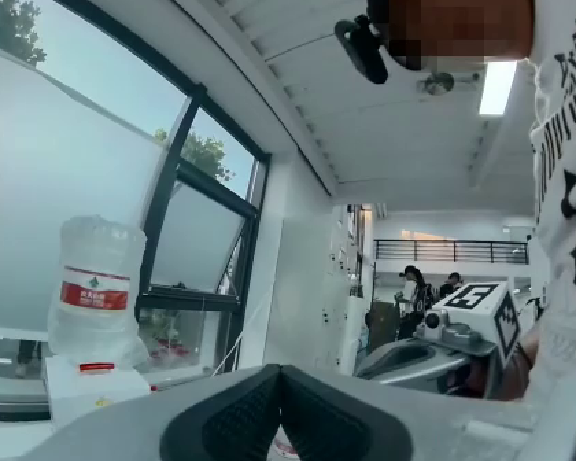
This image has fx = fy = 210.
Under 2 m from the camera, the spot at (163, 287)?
yes
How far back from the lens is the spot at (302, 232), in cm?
~168.6 cm
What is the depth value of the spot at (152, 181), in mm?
~1129 mm
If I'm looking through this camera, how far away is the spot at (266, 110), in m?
~1.697 m
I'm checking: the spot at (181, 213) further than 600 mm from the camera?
yes
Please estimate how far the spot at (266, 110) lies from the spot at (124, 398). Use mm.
~2029 mm
